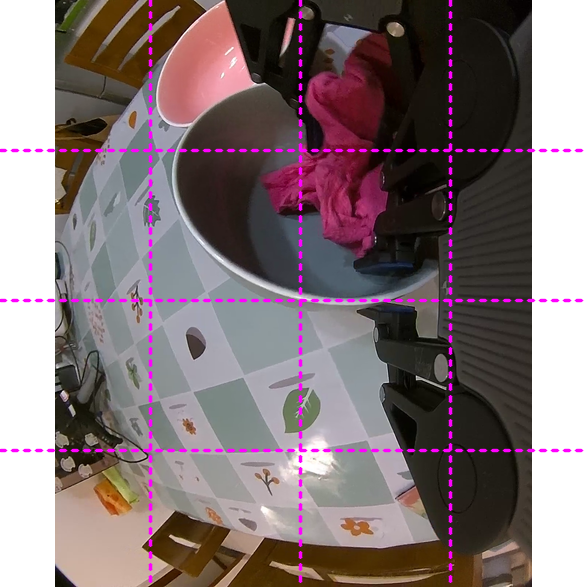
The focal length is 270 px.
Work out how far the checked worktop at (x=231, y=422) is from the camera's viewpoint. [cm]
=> 30.1 cm
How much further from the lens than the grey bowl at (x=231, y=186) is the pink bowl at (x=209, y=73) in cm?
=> 5.8 cm
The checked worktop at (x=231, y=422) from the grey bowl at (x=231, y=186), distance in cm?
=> 26.8 cm
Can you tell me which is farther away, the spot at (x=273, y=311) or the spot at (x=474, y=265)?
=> the spot at (x=273, y=311)
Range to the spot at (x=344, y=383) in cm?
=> 22.8 cm
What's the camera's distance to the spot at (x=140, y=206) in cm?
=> 33.9 cm
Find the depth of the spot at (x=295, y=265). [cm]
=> 15.9 cm
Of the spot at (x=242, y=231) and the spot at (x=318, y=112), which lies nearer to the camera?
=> the spot at (x=318, y=112)
